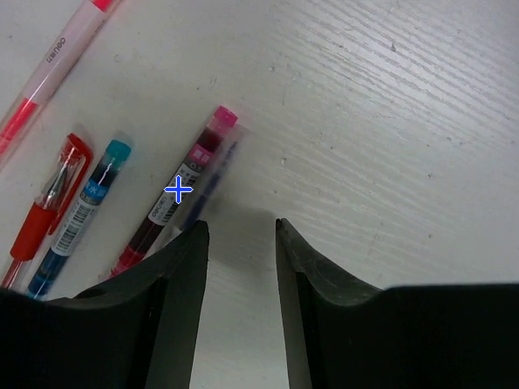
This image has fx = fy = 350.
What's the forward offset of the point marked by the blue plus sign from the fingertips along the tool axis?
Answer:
~0.012 metres
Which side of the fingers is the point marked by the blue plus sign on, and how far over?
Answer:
0.027 metres left
